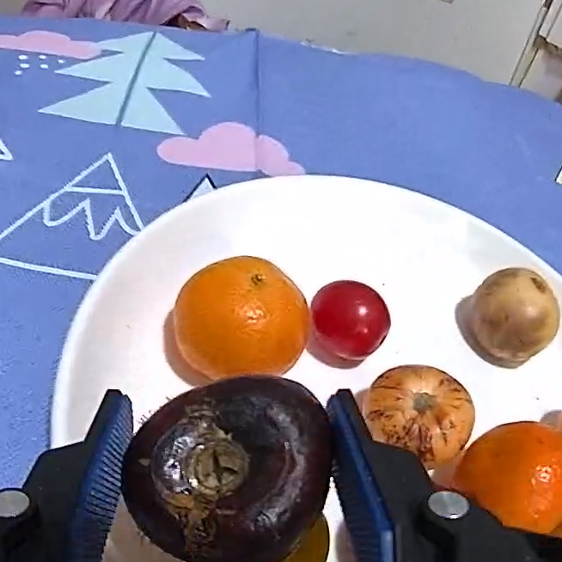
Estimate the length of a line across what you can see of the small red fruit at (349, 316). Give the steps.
Actual span ≈ 3.0 cm
Opposite edges: (331, 354), (366, 284)
Apparent span = √((366 − 331)² + (354 − 284)²) = 78 px
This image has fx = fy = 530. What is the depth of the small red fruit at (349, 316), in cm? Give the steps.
Distance = focal length × actual span / apparent span = 530 × 3.0 / 78 = 20.4 cm
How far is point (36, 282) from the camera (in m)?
0.213
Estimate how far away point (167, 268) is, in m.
0.199
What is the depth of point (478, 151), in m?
0.385
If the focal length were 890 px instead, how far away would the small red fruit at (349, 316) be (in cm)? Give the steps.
Distance = focal length × actual span / apparent span = 890 × 3.0 / 78 = 34.2 cm
